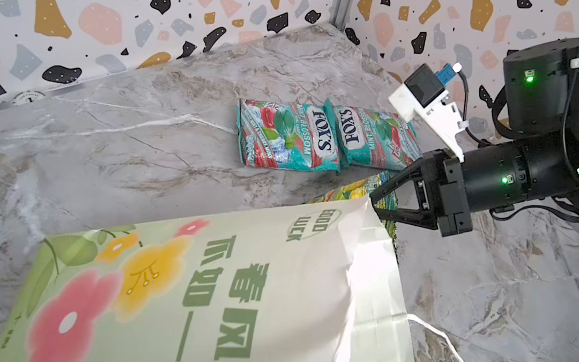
Tell me how far into the scene the surface at 41,144 sits, measured from the camera. Roughly is fine. Write numbers in words.
Forty-seven centimetres
If I'm looking through this camera, how far away is the surface at 495,357? Roughly is fine. Write numbers in words.
Forty-one centimetres
How far would I have to move to get from the surface at 41,144 to the surface at 495,357 in a straight line? Roughly is fine. Write numbers in words.
Sixty-one centimetres
How far do you reckon the surface at 303,141 is from the surface at 162,237? Roughly is fine. Write numbers in words.
Thirty-two centimetres
